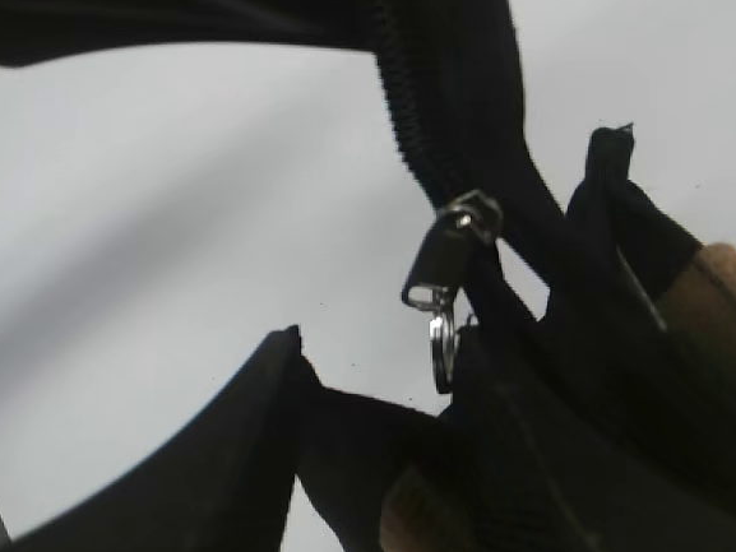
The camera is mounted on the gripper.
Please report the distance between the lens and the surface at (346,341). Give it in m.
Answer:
0.332
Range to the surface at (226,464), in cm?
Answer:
7.6
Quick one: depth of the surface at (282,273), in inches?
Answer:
14.1
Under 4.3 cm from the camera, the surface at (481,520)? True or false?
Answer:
False.
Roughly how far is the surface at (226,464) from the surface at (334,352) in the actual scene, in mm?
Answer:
255
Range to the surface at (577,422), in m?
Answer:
0.085
